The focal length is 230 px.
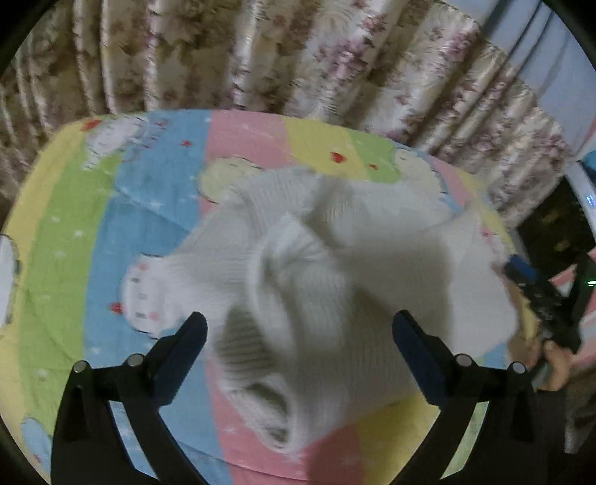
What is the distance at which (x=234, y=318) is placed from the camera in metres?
0.135

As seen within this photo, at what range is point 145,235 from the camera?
18.3 cm

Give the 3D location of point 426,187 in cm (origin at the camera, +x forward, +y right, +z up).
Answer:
(37.0, 24.0, 10.7)

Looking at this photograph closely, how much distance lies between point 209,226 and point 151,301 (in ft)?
0.275

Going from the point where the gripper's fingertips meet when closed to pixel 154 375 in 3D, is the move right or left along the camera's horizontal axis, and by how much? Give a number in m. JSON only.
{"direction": "left", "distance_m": 0.047}

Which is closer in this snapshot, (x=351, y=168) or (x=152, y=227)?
(x=152, y=227)

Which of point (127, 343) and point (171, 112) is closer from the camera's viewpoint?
point (127, 343)

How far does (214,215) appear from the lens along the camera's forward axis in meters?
0.200

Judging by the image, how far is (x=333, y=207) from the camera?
0.847 feet

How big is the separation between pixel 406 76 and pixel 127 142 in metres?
0.634

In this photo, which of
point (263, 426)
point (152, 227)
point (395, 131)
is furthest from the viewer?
point (395, 131)

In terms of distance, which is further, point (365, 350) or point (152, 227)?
point (152, 227)

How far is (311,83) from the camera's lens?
1.536 feet

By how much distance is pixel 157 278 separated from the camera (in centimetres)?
16.8

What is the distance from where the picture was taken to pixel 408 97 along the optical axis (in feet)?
1.530

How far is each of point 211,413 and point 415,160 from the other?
512 mm

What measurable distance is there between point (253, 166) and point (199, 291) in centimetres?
17.5

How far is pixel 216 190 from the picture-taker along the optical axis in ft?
0.755

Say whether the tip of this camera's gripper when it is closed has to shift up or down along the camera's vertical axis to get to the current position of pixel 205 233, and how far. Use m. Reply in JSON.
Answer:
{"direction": "up", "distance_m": 0.045}

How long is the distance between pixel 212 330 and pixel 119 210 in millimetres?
169

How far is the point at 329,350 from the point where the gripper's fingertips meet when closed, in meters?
0.045

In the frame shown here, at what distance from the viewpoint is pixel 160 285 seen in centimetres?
16.6

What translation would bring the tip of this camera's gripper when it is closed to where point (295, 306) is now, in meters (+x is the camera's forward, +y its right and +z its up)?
(0.024, -0.002, -0.008)

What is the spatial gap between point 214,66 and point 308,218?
1.678ft

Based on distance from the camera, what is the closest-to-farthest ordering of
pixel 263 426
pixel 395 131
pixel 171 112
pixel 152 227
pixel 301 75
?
pixel 263 426 → pixel 152 227 → pixel 171 112 → pixel 301 75 → pixel 395 131

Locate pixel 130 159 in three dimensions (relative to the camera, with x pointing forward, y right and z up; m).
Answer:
(0.216, -0.210, 0.108)

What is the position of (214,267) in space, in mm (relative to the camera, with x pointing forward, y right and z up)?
(159, -61, -16)
